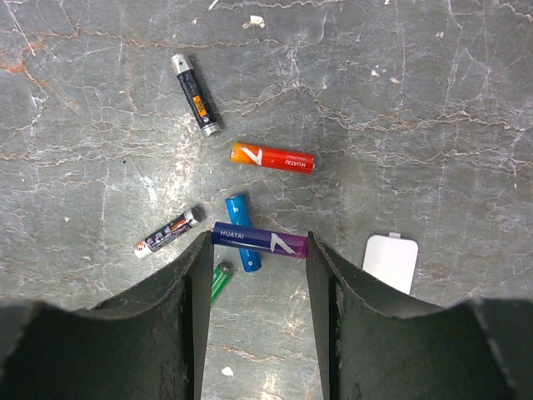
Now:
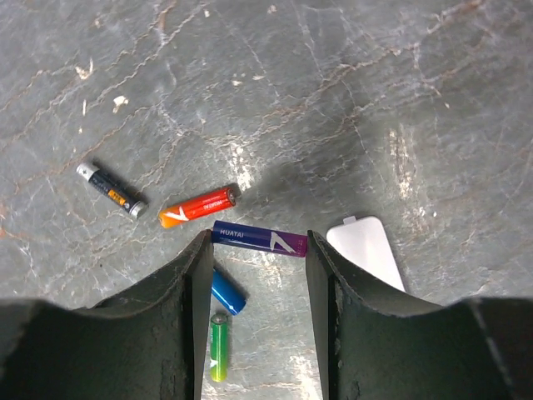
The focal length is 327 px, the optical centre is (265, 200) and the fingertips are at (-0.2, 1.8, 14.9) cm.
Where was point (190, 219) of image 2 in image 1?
[263, 165]
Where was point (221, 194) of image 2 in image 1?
[308, 159]
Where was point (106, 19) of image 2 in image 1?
out of view
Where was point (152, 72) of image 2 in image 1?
[306, 17]
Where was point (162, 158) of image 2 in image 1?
[264, 96]
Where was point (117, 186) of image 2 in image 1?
[204, 95]
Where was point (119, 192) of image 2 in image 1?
[204, 102]
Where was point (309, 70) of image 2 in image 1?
[437, 100]
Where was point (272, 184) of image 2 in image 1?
[349, 173]
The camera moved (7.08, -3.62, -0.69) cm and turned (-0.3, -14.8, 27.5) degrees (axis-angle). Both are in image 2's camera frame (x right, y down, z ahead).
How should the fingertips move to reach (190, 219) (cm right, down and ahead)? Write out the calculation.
Same point in image 1: (263, 165)
Lens distortion: small
Corrected for the turn = (263, 165) rotated by (0.3, 14.8, -27.5) degrees = (329, 147)
Shift in x = 329 - 190 = 139 px
Pixels from centre = 329 - 265 = 64 px
Depth = (focal length · move right - pixels from centre · move ahead) / shift = (327 · 7.08 - 64 · (-0.69)) / 139 = (2315.16 - (-44.16)) / 139 = 2359.32 / 139 = 17.0 cm
Right of the camera = (x - centre x) · depth / focal length = (190 - 265) · 17.0 / 327 = -3.9 cm
Down from the camera = (y - centre y) · depth / focal length = (219 - 200) · 17.0 / 327 = 1.0 cm
From the fingertips = (right, down, depth) - fingertips = (-3.9, 1.0, 17.0) - (-0.2, 1.8, 14.9) = (-3.7, -0.8, 2.1) cm
Between the fingers? no
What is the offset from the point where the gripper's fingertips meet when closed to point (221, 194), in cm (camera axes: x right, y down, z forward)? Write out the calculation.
Same point in image 1: (308, 159)
Lens distortion: small
Corrected for the turn = (308, 159) rotated by (0.3, 14.8, -27.5) degrees = (369, 118)
Shift in x = 369 - 221 = 148 px
Pixels from centre = 369 - 265 = 104 px
Depth = (focal length · move right - pixels from centre · move ahead) / shift = (327 · 7.08 - 104 · (-0.69)) / 148 = (2315.16 - (-71.76)) / 148 = 2386.92 / 148 = 16.1 cm
Right of the camera = (x - centre x) · depth / focal length = (221 - 265) · 16.1 / 327 = -2.2 cm
Down from the camera = (y - centre y) · depth / focal length = (194 - 200) · 16.1 / 327 = -0.3 cm
From the fingertips = (right, down, depth) - fingertips = (-2.2, -0.3, 16.1) - (-0.2, 1.8, 14.9) = (-2.0, -2.1, 1.2) cm
Between the fingers? no
